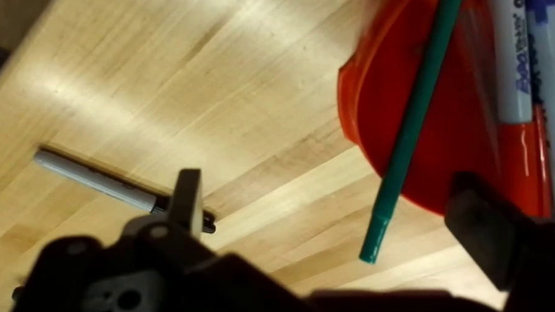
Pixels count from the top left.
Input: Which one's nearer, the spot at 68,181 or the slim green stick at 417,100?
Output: The slim green stick at 417,100
